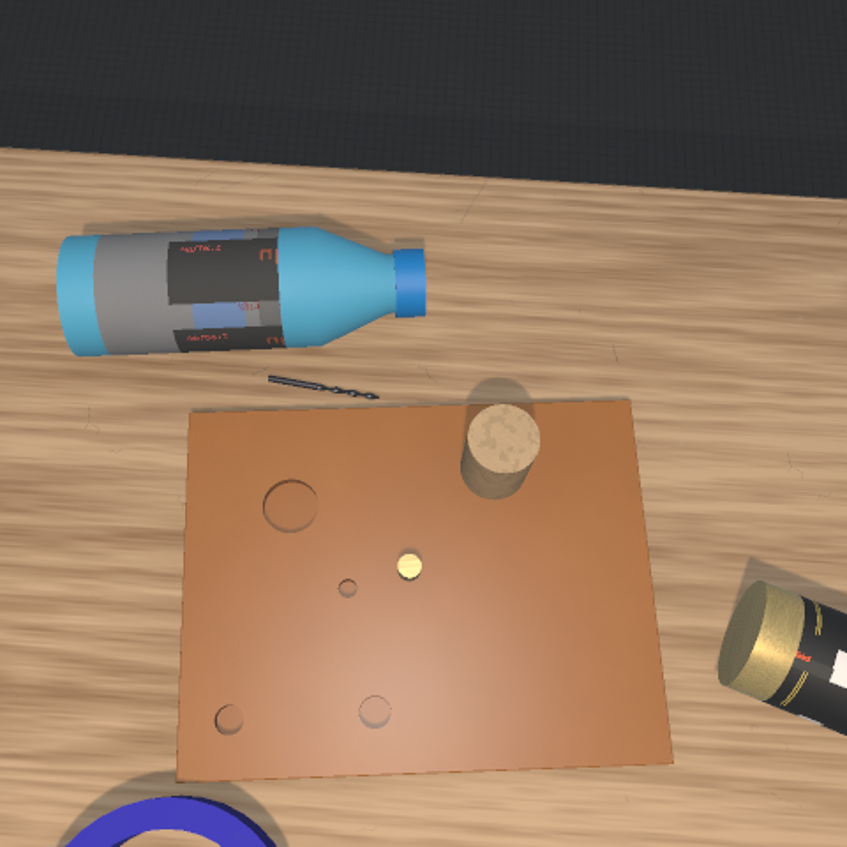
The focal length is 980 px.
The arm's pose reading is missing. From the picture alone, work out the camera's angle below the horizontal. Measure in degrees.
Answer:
71°
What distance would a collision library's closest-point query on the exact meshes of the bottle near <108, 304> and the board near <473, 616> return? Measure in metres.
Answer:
0.03 metres
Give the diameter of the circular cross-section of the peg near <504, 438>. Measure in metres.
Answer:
0.03 metres
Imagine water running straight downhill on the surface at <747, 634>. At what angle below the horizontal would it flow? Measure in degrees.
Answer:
90°
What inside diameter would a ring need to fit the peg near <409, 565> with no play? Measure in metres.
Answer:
0.01 metres
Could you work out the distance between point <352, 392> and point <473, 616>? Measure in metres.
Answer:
0.11 metres
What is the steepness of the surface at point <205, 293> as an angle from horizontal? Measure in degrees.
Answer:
29°
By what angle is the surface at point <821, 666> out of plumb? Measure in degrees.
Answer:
74°
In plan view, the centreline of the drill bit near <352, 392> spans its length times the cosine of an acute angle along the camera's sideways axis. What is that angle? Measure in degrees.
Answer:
10°
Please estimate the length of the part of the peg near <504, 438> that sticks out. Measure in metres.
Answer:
0.04 metres
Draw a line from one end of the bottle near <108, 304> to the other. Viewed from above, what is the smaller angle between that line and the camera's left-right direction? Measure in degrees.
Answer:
4°
